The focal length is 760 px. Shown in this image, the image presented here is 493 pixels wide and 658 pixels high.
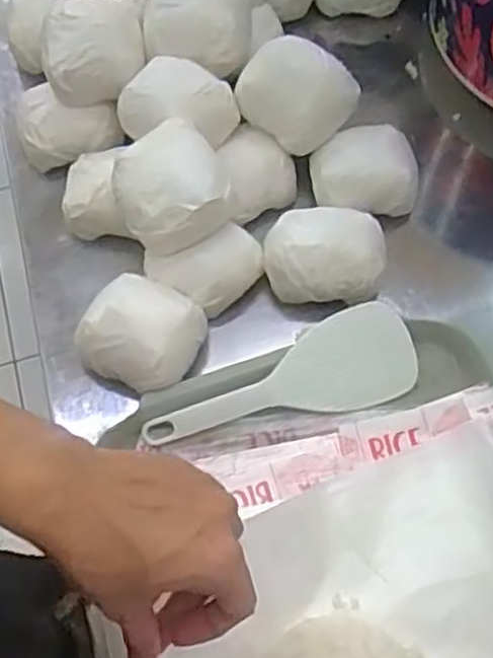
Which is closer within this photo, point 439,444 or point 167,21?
point 439,444

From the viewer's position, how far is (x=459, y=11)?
0.567 meters

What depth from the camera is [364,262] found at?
1.739 feet

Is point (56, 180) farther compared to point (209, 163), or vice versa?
point (56, 180)

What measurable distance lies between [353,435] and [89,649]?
212 mm

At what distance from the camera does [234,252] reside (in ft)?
1.811

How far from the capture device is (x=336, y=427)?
528 millimetres

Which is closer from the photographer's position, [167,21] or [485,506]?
[485,506]

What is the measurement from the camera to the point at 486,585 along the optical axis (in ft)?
1.574

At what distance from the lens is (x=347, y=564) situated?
0.491 m

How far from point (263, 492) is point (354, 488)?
61 mm

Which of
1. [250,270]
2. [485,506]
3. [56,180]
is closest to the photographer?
[485,506]

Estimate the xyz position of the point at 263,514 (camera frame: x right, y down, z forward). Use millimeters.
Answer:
(11, 117, 495)

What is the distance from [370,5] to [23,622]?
1.823ft

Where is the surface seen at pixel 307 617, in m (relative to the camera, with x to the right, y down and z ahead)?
(0.037, 0.175, 0.480)

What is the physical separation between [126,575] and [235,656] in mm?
135

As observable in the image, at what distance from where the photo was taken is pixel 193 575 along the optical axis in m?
0.374

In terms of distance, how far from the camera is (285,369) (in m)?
0.526

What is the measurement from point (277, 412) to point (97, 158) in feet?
0.781

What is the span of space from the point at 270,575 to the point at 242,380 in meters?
0.125

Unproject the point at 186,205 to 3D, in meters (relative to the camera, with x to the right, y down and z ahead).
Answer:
(-0.040, -0.084, 0.510)

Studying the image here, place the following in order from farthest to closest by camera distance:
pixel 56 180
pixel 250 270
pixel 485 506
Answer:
pixel 56 180, pixel 250 270, pixel 485 506

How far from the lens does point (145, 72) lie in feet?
1.848
